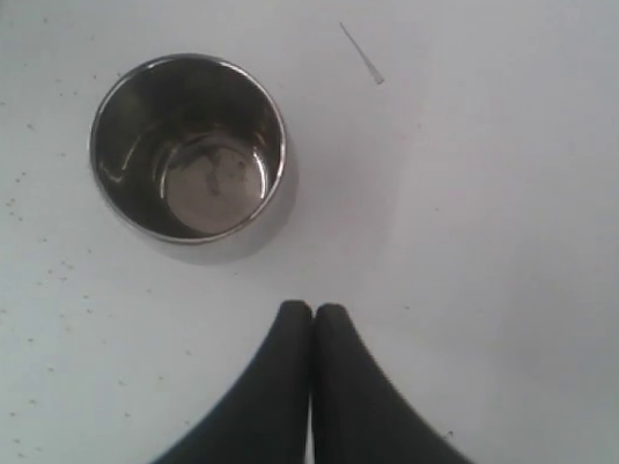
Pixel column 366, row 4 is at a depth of 0.30 m.
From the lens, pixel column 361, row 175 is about 0.29 m away.
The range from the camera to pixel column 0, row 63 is 0.29 m.
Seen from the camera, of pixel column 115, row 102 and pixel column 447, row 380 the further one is pixel column 447, row 380.
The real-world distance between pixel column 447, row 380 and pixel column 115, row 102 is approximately 0.19 m.
